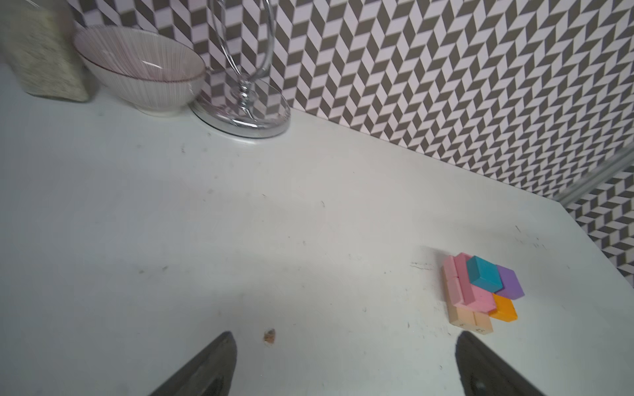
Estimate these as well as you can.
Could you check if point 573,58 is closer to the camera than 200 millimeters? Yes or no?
No
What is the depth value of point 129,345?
It's roughly 15.2 centimeters from the lens.
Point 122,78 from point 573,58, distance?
Roughly 70.0 centimeters.
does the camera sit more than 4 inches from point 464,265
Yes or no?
Yes
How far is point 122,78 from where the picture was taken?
The camera is 22.6 centimeters from point 122,78.
